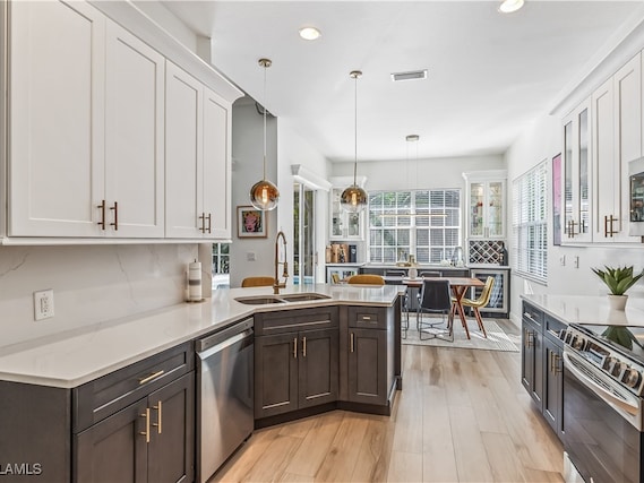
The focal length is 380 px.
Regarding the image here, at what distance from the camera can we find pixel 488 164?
7068 mm

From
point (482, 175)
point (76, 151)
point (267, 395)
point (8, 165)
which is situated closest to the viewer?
point (8, 165)

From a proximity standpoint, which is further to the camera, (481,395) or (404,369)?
(404,369)

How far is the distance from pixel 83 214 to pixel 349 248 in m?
6.25

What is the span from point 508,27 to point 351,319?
7.97ft

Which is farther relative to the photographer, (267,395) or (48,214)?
(267,395)

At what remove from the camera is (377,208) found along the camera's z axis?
302 inches

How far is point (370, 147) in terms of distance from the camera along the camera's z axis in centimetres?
643

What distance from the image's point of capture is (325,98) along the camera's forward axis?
4.21 meters

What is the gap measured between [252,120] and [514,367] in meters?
4.20

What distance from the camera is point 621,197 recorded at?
2.36 metres

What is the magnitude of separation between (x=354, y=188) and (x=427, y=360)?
2091 mm

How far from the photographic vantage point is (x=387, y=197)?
763 centimetres

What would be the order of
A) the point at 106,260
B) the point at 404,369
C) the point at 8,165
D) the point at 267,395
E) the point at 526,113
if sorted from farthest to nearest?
1. the point at 526,113
2. the point at 404,369
3. the point at 267,395
4. the point at 106,260
5. the point at 8,165

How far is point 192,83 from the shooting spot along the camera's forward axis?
2.43 metres

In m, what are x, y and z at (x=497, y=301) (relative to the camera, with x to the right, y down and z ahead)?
(3.01, 1.03, 6.53)

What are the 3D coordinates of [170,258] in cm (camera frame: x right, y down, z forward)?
(-105, 12, 267)

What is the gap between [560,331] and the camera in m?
2.24

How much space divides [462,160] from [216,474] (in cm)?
662

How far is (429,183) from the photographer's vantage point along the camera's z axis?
24.2 ft

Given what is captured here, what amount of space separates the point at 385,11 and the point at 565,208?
86.0 inches

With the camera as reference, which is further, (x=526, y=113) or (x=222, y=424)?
(x=526, y=113)

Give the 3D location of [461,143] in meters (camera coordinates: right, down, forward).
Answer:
(2.24, -1.59, 6.15)
